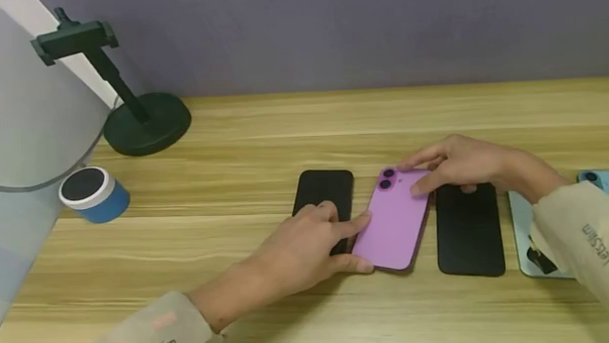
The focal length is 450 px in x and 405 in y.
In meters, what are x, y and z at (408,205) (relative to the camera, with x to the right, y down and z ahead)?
(0.123, 0.045, 0.518)

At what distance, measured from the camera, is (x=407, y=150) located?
22.92 inches

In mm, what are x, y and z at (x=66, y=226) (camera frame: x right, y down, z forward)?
(-302, 77, 612)

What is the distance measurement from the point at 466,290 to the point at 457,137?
0.602 ft

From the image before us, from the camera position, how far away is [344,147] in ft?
2.002

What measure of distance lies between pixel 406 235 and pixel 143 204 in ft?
1.148

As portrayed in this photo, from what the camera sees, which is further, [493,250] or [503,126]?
[503,126]

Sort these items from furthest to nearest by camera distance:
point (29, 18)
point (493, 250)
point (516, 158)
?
point (29, 18), point (493, 250), point (516, 158)

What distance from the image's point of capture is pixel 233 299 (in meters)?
0.399

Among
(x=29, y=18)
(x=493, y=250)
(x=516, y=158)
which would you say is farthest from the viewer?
(x=29, y=18)

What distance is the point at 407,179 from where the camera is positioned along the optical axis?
54.4 cm

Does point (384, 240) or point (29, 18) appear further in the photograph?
point (29, 18)

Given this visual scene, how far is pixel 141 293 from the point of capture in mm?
536

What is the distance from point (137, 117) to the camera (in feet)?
2.255

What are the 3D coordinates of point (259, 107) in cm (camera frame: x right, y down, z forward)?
(-6.7, -10.7, 67.9)

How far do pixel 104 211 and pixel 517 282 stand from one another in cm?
50.3

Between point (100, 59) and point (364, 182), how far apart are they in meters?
0.379

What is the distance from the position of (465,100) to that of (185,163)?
41.0cm

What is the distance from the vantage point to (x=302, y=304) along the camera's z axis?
1.600 ft

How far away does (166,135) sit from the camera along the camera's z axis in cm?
68.4

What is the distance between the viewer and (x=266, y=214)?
563 millimetres

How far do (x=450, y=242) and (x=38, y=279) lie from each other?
49.0cm
